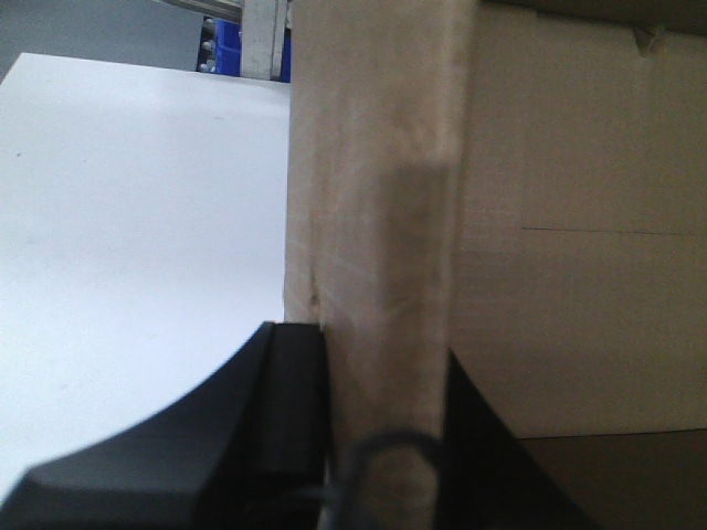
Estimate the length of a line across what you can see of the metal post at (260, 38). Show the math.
True size ≈ 5.5 cm
Endpoints: (241, 38), (283, 40)
Size in pixels = sqrt((283 - 241)^2 + (40 - 38)^2) = 42 px
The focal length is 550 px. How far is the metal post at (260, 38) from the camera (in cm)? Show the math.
Distance = focal length * true size / size in pixels = 550 * 5.5 / 42 = 72.0 cm
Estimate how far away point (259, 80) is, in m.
0.759
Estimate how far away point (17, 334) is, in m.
0.473
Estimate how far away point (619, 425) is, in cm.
35.4
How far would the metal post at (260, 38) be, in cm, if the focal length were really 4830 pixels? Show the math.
Distance = focal length * true size / size in pixels = 4830 * 5.5 / 42 = 632.5 cm
